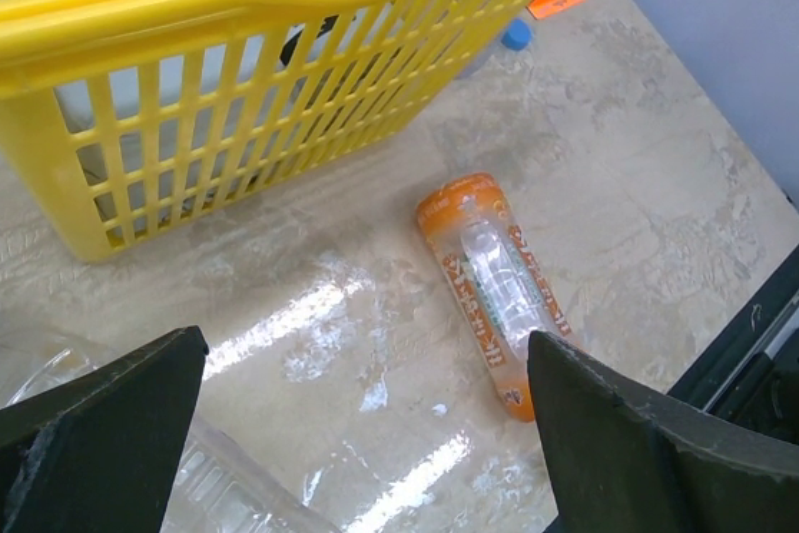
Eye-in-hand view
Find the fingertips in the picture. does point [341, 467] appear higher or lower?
Lower
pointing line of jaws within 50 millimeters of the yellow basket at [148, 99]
Nope
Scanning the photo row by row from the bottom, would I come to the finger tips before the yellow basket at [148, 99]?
Yep
